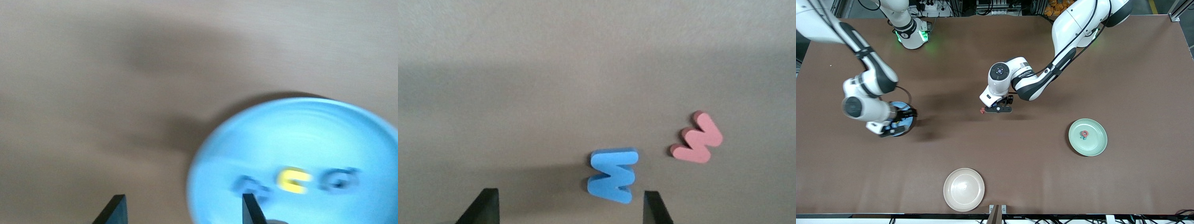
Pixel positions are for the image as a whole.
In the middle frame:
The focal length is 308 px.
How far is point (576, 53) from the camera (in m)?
0.200
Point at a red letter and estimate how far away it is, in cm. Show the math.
Position in the image: (697, 137)
Opposite edges: (685, 159), (712, 122)
Span in the image = √((712 - 685)² + (159 - 122)²) = 46 px
Real span ≈ 3.1 cm
Depth = focal length · real span / span in the image = 308 · 3.1 / 46 = 20.8 cm
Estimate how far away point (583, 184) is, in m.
0.216
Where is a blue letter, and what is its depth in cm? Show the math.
Position in the image: (613, 175)
Opposite edges: (609, 199), (615, 149)
Span in the image = √((615 - 609)² + (199 - 149)²) = 50 px
Real span ≈ 3.6 cm
Depth = focal length · real span / span in the image = 308 · 3.6 / 50 = 22.2 cm
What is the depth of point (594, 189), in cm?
20.9
